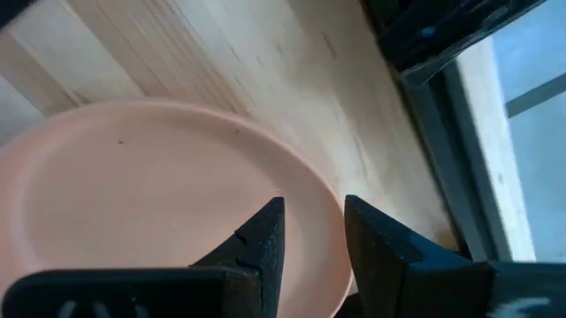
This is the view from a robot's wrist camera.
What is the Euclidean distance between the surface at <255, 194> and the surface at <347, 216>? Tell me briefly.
Between the surface at <255, 194> and the surface at <347, 216>, the distance is 6.5 centimeters.
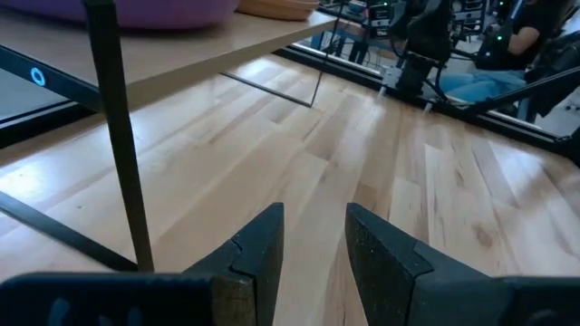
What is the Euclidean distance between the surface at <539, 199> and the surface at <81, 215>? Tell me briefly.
Between the surface at <539, 199> and the surface at <81, 215>, the distance is 57.5 centimeters.
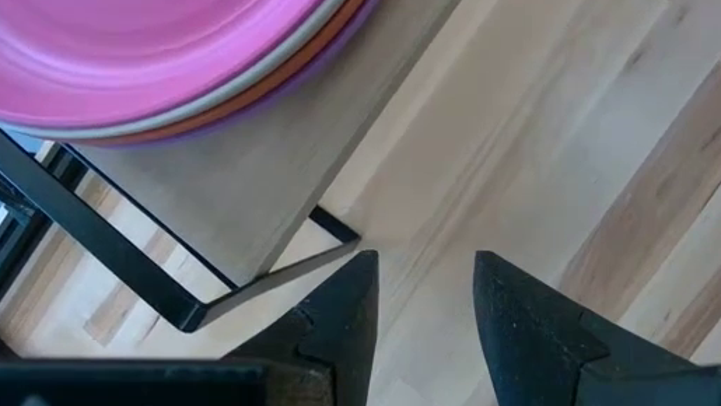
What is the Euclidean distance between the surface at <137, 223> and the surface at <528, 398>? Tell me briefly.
Between the surface at <137, 223> and the surface at <528, 398>, the distance is 33.3 centimeters.
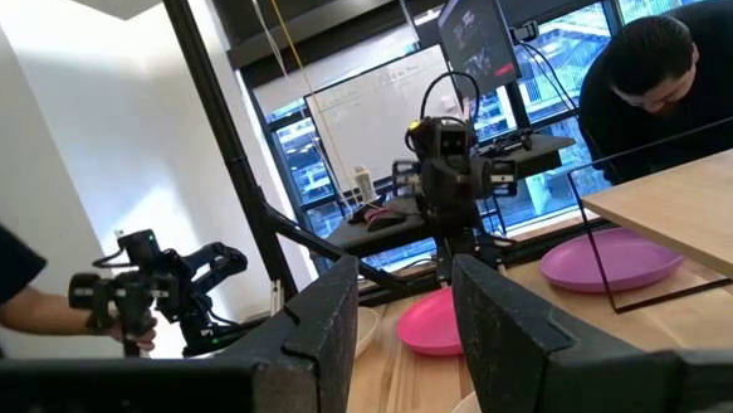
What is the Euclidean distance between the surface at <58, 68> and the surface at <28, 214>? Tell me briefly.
Between the surface at <58, 68> and the surface at <28, 214>, the distance is 78.2 centimeters.
